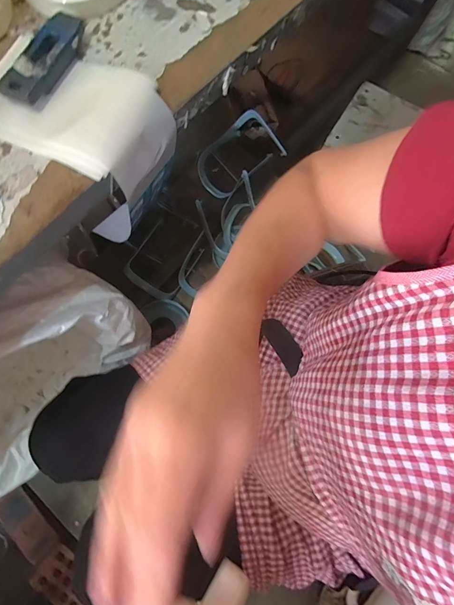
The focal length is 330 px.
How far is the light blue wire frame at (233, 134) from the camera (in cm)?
98.2
